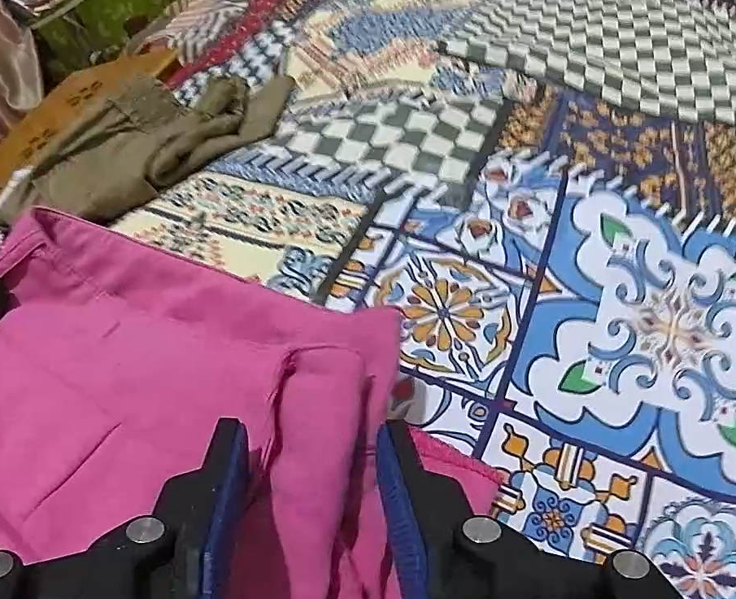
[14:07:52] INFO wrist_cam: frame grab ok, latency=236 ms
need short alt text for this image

Gripper over clothes on patterned fabric

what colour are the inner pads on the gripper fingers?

The inner pads are blue.

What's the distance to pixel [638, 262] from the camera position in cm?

Along the camera's viewing axis, pixel [638, 262] is 20.8cm out.

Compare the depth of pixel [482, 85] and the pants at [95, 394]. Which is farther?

Comparing the pants at [95, 394] and pixel [482, 85], the more distant object is pixel [482, 85].

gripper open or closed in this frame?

Open

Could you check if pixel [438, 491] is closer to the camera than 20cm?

yes

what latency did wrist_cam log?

The wrist_cam logged a latency of 236 ms.

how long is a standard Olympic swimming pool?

An Olympic swimming pool is 50 metres long.

